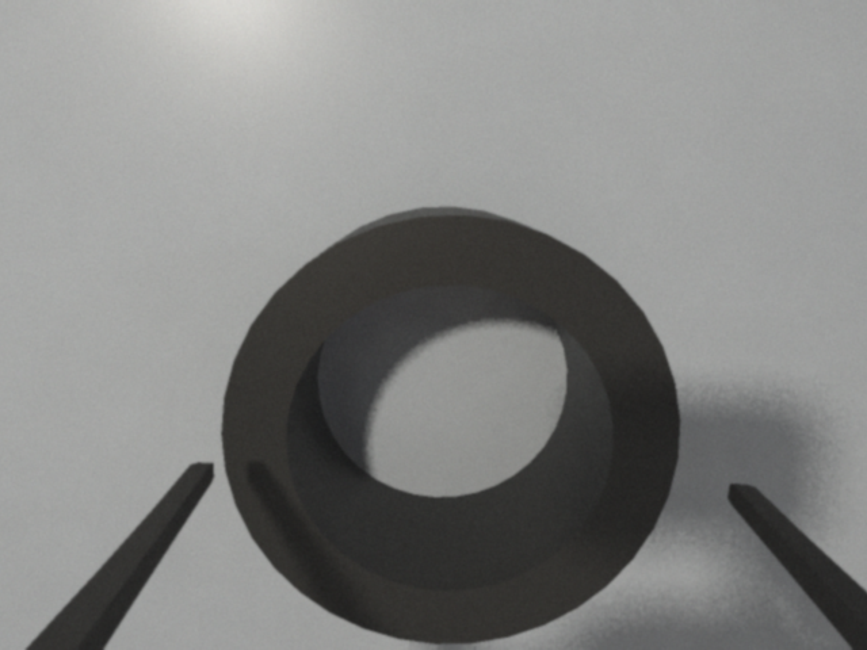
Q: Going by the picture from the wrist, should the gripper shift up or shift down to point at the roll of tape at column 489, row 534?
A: down
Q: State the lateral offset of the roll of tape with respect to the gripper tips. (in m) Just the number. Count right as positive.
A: 0.009
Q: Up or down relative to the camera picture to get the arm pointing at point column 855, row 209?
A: up
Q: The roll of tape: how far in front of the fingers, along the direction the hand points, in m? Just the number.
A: 0.039
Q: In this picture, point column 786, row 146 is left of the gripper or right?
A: right
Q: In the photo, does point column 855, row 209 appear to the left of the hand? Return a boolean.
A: False
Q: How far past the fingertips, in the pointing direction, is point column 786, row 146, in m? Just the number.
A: 0.071
